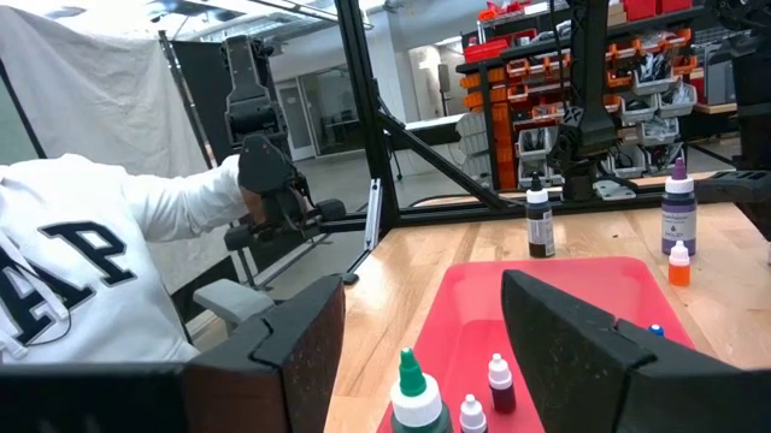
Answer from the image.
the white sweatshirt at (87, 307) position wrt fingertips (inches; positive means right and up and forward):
[-12.7, -6.8, 9.7]
